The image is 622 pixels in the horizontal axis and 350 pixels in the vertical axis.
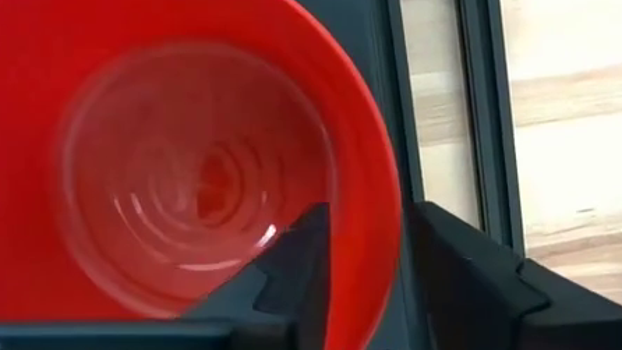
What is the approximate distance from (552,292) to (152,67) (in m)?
0.12

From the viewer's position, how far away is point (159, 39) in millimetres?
131

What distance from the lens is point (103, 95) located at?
0.14 m

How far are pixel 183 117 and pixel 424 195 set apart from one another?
17.1 cm

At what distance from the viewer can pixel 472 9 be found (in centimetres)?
24.6

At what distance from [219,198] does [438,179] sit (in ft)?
0.55

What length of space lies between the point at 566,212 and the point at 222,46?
239 mm

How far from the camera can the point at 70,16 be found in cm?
11.2

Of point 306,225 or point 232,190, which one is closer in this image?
point 306,225

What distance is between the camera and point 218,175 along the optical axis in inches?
5.74

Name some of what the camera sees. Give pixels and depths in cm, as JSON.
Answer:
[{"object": "glossy red bowl", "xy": [134, 138], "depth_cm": 14.6}]

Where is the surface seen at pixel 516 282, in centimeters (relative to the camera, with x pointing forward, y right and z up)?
(6.6, 3.1, -1.6)

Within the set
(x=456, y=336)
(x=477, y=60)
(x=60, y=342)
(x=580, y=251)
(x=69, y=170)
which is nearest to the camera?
(x=60, y=342)

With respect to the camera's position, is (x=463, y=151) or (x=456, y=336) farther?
(x=463, y=151)

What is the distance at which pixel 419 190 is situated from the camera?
0.27 m

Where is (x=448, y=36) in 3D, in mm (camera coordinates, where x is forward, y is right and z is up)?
(259, 81, 82)

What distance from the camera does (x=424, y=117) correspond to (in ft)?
0.88

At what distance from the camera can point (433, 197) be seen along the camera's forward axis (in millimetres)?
276
